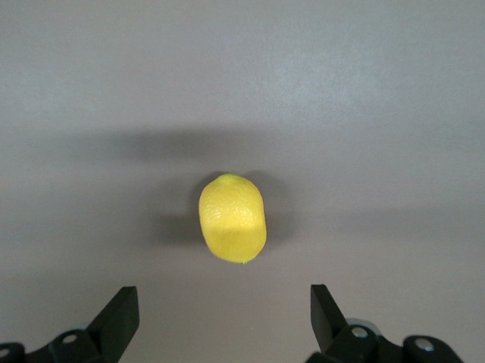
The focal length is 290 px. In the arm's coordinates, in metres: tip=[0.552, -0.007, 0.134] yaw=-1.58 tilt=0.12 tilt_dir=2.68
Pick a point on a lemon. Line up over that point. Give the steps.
Lemon: at (233, 219)
Going straight down, the gripper lands at: (235, 233)
Offset right in the picture ≈ -0.001 m
Offset up in the picture ≈ 0.012 m
Picture right, in the arm's axes = (cos(yaw), sin(yaw)) = (cos(-1.58), sin(-1.58)) = (-0.009, -1.000)
Picture up, in the arm's axes = (-sin(yaw), cos(yaw)) = (1.000, -0.009)
Move = offset right × picture right + offset up × picture up = -0.001 × (-0.009, -1.000) + 0.012 × (1.000, -0.009) = (0.012, 0.001) m
New position = tip + move = (0.552, -0.007) + (0.012, 0.001) = (0.564, -0.006) m
Distance to move = √(0.012² + 0.001²) = 0.012 m
Already lined up (within 0.02 m)? 0.012 < 0.02, so yes
